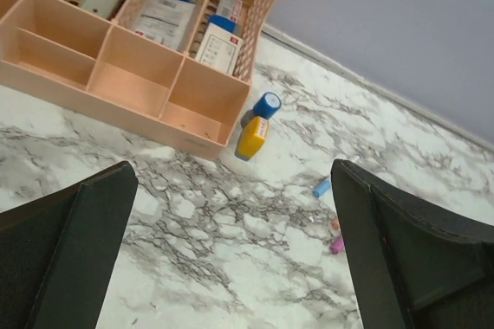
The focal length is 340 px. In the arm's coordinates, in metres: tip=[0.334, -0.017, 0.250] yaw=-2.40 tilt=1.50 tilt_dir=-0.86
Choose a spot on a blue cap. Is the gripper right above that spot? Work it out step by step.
Blue cap: at (268, 106)
Where the gripper would land: (131, 275)
Gap right in the picture ≈ 0.119 m
Gap up in the picture ≈ 0.199 m
Picture right, in the arm's axes = (cos(yaw), sin(yaw)) = (cos(-2.40), sin(-2.40)) = (-0.737, -0.675)
Picture up, in the arm's axes = (-sin(yaw), cos(yaw)) = (0.675, -0.737)
Move = gap right × picture right + gap up × picture up = 0.119 × (-0.737, -0.675) + 0.199 × (0.675, -0.737) = (0.047, -0.227) m
Goal = tip + move = (0.334, -0.017) + (0.047, -0.227) = (0.381, -0.244) m
Length of the move = √(0.047² + (-0.227)²) = 0.232 m
Lined up (within 0.02 m)? 0.232 ≥ 0.02, so no
